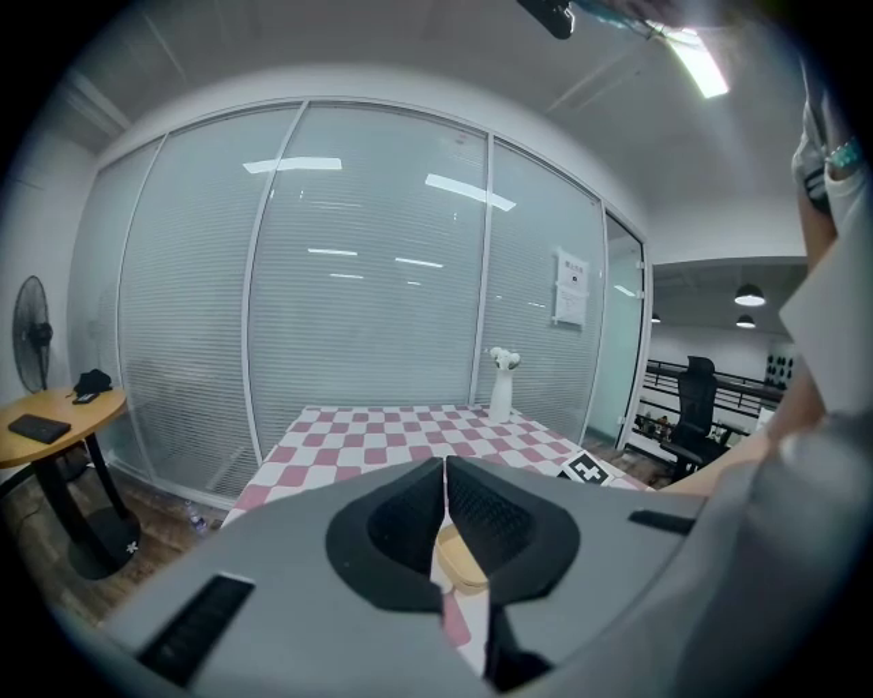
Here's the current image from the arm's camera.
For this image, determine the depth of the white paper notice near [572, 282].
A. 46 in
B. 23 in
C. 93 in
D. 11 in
A
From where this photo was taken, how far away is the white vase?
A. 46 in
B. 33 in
B
